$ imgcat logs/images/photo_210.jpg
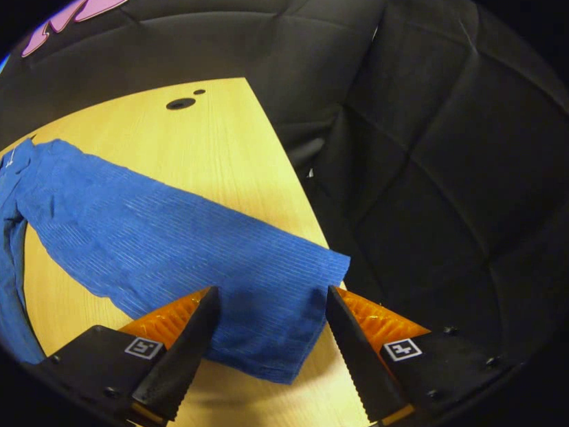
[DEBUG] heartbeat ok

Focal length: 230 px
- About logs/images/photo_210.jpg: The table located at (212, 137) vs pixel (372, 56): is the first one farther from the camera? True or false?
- False
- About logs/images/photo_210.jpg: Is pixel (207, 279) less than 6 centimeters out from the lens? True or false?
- False
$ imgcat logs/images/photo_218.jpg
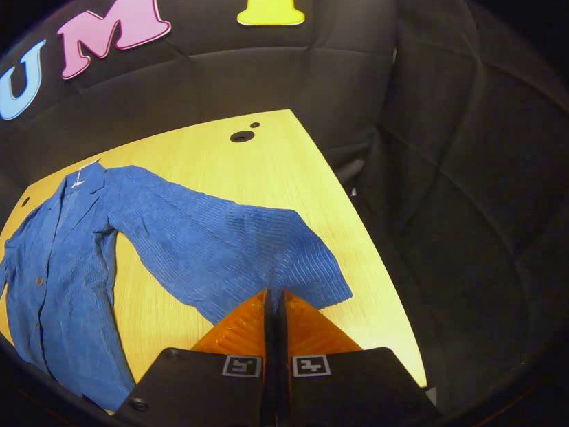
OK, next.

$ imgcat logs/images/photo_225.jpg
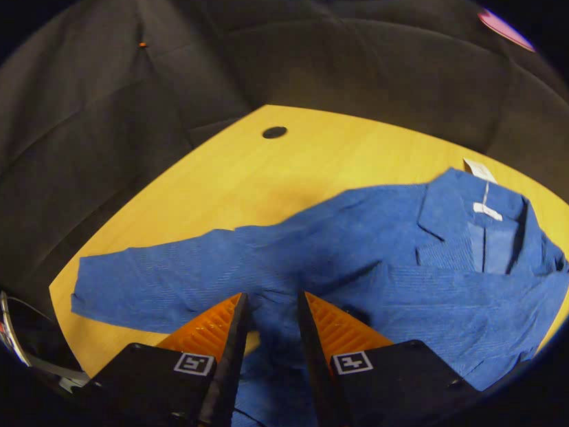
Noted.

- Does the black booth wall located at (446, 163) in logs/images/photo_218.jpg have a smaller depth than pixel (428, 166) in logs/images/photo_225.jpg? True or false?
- False
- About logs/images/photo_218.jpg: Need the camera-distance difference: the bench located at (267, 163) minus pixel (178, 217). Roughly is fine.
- 10 centimeters
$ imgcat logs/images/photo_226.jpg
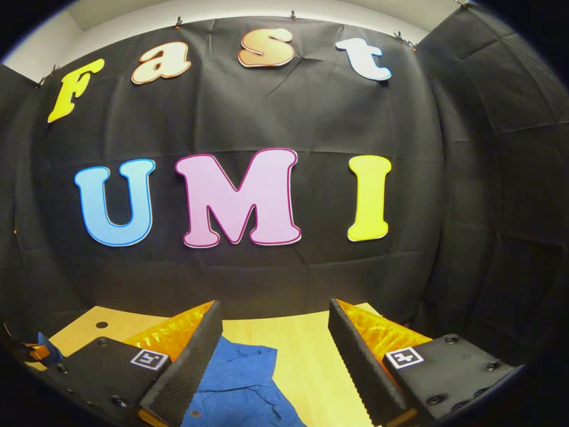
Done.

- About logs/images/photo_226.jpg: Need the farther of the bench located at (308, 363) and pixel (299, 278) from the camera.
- Pixel (299, 278)
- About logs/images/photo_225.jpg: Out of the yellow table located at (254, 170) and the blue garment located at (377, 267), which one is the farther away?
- The yellow table
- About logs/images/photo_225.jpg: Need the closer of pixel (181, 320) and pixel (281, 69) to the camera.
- Pixel (181, 320)
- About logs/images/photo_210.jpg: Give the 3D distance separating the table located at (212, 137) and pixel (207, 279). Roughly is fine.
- 21 centimeters
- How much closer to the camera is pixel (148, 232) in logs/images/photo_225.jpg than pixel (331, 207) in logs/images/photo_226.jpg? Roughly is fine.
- 35 centimeters
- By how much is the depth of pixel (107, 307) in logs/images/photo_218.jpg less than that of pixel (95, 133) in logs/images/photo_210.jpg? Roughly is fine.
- 7 centimeters
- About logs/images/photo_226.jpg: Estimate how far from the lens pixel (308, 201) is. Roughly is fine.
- 64 centimeters
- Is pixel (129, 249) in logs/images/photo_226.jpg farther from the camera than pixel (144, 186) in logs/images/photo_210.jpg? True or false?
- True
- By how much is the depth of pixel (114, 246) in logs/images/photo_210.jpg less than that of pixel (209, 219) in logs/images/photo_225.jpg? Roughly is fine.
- 15 centimeters
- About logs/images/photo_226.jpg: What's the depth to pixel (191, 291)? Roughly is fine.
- 65 centimeters
